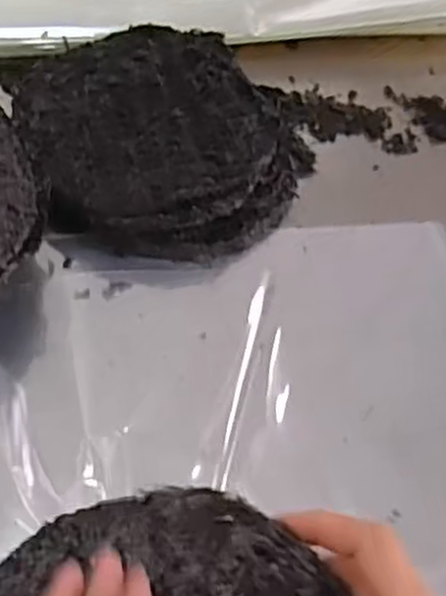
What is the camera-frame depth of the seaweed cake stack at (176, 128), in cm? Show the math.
Edges: (23, 141), (302, 141)
True span parallel to the image plane ≈ 22.3 cm
Apparent span = 302 - 23 = 279 px
Focal length ≈ 750 px
Distance from the camera = focal length * true span / apparent span = 750 * 22.3 / 279 = 59.9 cm
